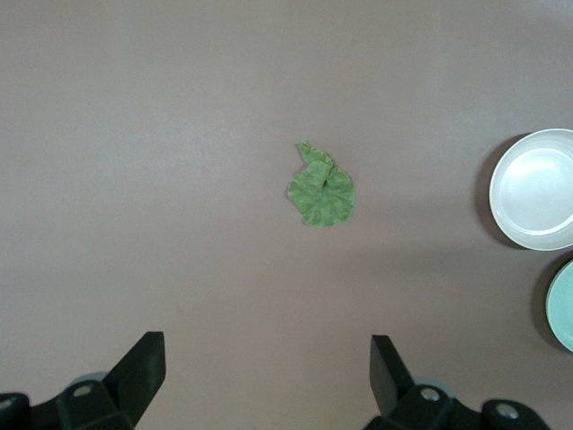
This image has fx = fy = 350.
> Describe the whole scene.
A crinkled green leaf lies near the middle of a plain, light greyish-beige surface. At the right edge are a round white dish and, below it, a mint green one that is partly cut off. Two black gripper fingers reach in from the bottom of the photo.
> How far are the beige-white plate at x=538, y=187 and the surface at x=517, y=153 from each other? (Unit: centimeters)
7.0 cm
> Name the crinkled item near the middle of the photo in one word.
Leaf
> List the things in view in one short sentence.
A green leaf, a white dish, a mint green dish and two black gripper fingers are in view.
